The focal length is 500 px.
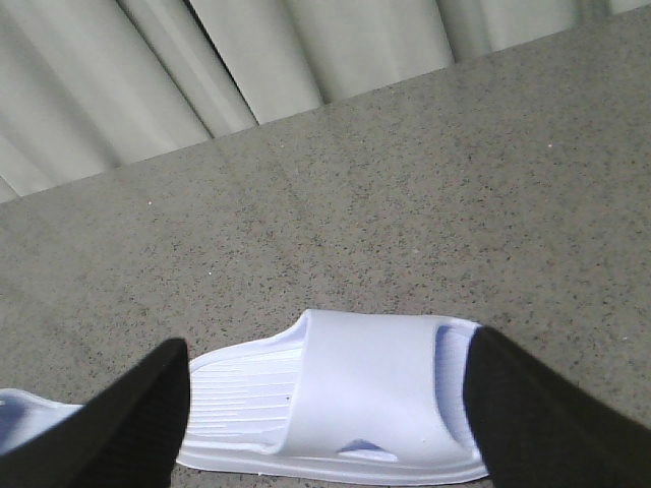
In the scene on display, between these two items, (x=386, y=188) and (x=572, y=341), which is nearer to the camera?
(x=572, y=341)

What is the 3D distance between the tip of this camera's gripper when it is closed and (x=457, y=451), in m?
0.16

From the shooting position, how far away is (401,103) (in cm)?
58.0

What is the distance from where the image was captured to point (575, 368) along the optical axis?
28.5 cm

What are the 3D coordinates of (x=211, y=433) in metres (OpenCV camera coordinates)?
(-0.076, 0.128, 0.321)

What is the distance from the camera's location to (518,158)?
43.3cm

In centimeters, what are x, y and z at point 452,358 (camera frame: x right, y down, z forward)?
(7.4, 7.5, 30.1)

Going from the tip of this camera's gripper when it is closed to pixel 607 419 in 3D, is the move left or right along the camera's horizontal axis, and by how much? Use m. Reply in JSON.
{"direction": "right", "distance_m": 0.041}

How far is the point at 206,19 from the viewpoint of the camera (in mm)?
590

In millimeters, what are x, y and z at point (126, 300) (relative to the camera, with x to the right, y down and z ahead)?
(-203, 67, 502)

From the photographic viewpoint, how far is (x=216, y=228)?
1.763ft

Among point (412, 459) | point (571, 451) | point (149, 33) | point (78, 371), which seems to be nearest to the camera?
point (571, 451)

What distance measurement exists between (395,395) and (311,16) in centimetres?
48.5

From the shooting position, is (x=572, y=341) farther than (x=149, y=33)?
No

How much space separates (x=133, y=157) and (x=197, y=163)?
0.16 meters

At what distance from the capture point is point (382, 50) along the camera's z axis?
600 mm

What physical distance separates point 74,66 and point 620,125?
2.149 feet

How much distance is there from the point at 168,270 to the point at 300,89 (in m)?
0.29

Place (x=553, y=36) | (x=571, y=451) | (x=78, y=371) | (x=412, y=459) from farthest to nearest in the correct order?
(x=553, y=36) → (x=78, y=371) → (x=412, y=459) → (x=571, y=451)

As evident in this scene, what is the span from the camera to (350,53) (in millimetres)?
618

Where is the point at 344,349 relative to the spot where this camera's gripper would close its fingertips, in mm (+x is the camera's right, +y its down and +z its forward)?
(8, 35, 169)

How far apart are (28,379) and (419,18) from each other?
0.55m

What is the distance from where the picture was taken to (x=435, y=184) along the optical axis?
0.45 metres

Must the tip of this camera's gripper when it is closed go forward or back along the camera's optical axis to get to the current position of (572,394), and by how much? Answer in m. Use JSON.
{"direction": "back", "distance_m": 0.034}

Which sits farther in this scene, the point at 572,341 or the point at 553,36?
the point at 553,36

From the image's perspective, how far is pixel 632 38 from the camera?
1.631ft

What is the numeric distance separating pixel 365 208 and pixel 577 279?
0.20 meters
